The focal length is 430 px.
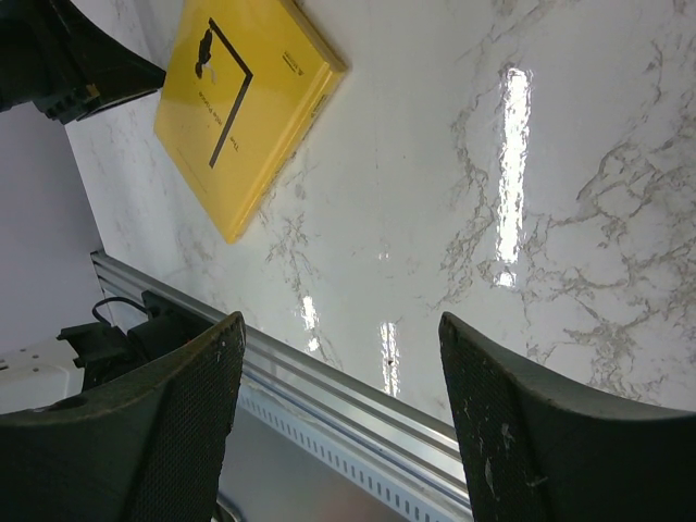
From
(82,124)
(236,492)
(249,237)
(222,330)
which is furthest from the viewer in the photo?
(236,492)

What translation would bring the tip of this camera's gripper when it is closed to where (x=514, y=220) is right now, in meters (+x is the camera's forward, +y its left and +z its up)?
(0.087, -0.096, 0.044)

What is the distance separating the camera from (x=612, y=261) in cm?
21.0

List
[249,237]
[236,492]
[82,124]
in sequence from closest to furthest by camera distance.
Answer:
[249,237]
[82,124]
[236,492]

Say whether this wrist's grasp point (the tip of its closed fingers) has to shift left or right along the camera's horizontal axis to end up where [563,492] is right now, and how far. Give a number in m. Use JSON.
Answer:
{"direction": "right", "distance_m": 0.035}

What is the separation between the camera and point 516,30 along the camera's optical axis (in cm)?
20.2

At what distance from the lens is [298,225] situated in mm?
360

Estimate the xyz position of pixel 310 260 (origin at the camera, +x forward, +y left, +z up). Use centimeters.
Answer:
(36.5, 3.0, 0.1)

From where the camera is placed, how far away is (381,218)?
29.8cm

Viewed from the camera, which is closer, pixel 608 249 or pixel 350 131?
pixel 608 249

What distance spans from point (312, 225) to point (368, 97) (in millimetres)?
116

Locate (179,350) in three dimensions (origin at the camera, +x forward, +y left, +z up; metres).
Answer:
(0.110, 0.043, -0.023)

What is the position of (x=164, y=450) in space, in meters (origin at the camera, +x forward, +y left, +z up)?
(0.083, 0.036, -0.037)

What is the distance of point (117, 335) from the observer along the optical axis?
524 millimetres

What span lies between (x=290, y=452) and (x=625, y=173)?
46.7cm

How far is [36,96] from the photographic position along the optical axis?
0.327 metres

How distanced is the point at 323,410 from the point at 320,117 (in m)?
0.287

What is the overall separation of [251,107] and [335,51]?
8.3 centimetres

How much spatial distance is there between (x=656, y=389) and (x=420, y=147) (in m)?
0.183

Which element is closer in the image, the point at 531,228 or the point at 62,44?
the point at 531,228

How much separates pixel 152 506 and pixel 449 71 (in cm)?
23.2

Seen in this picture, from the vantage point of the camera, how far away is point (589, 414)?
6.1cm

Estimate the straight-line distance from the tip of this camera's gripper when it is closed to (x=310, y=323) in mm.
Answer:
255

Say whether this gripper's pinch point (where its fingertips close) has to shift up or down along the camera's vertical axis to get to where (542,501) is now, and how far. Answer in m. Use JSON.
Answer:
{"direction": "down", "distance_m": 0.020}

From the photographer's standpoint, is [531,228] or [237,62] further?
[237,62]

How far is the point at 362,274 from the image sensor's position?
0.331 metres

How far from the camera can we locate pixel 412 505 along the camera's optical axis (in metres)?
0.391
